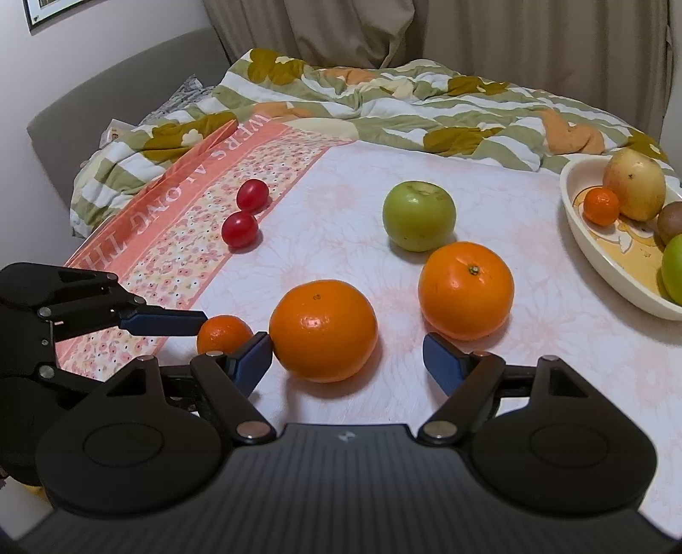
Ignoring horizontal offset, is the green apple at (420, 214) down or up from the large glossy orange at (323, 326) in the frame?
Up
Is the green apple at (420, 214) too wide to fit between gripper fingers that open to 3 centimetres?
Yep
